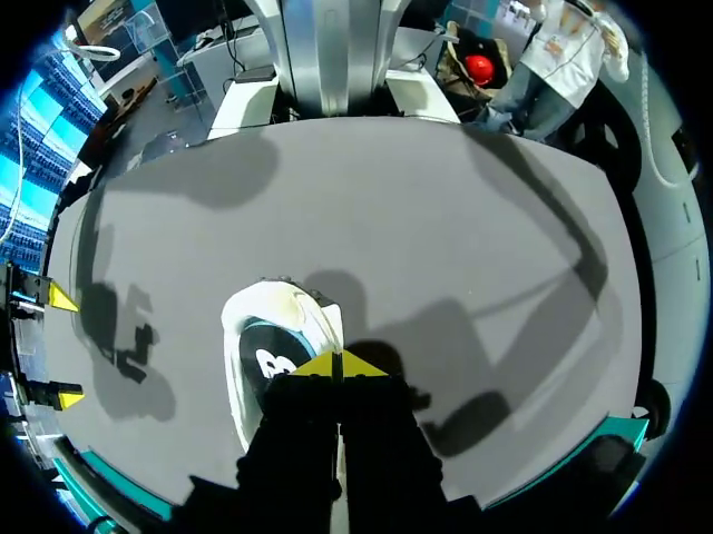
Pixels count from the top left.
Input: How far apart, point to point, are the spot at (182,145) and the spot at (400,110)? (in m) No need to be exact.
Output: 1.64m
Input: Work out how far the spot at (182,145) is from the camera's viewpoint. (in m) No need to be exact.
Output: 1.30m
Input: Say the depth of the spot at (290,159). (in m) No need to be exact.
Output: 0.29m
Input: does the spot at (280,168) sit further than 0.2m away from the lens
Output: yes
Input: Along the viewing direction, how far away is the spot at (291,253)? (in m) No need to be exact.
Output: 0.25m
